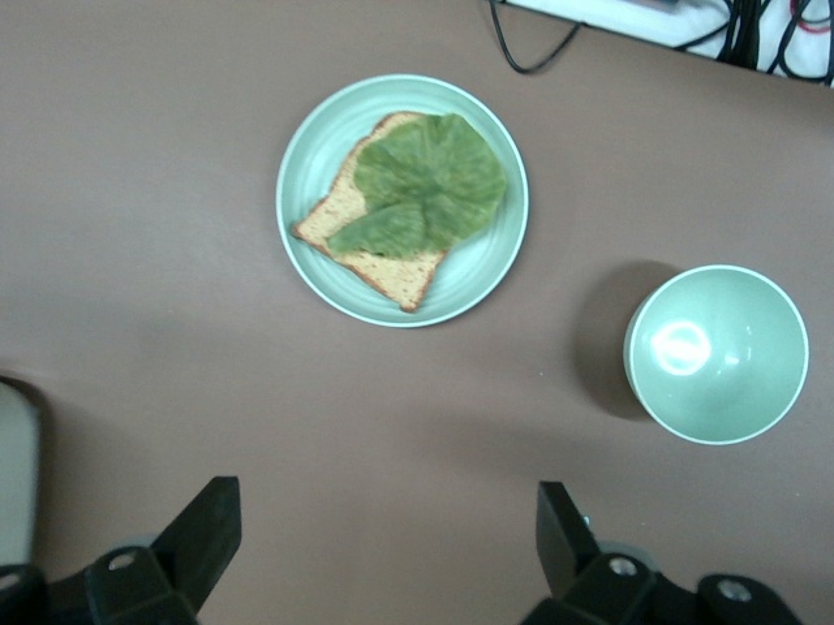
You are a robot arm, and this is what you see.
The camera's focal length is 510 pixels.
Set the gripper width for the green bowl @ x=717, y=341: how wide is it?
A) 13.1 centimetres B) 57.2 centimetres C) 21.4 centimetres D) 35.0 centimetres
A) 13.1 centimetres
